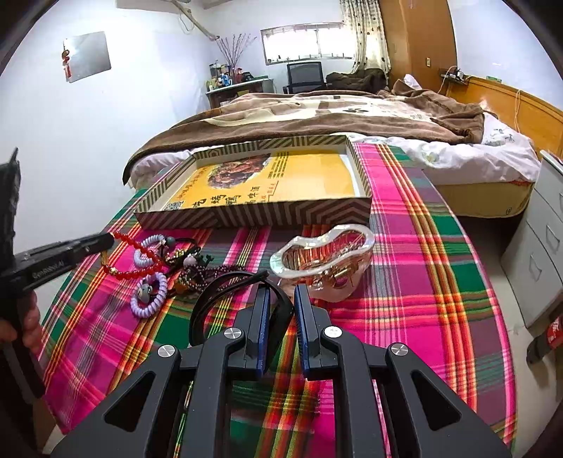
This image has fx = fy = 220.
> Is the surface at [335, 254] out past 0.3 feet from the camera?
Yes.
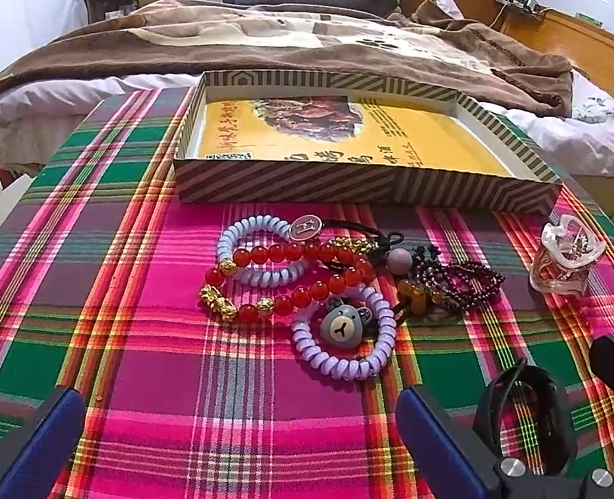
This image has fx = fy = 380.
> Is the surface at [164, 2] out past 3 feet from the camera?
Yes.
